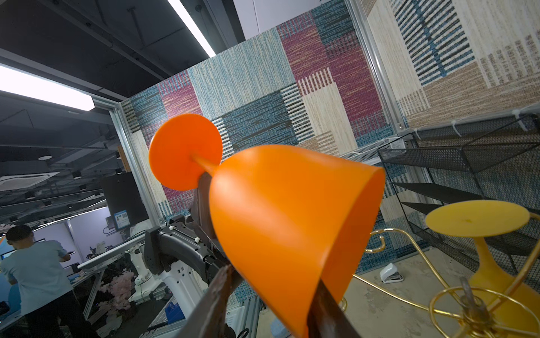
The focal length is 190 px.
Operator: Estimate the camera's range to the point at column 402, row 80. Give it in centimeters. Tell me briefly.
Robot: Approximately 62.9 centimeters.
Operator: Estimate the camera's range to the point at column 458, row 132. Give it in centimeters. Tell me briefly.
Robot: Approximately 45.3 centimeters.
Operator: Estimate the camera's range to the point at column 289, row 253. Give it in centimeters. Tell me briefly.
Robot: Approximately 7.7 centimeters.
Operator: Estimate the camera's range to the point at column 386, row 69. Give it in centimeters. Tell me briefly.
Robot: Approximately 68.7 centimeters.
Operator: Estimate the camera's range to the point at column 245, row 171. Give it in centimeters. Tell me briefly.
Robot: Approximately 10.8 centimeters.
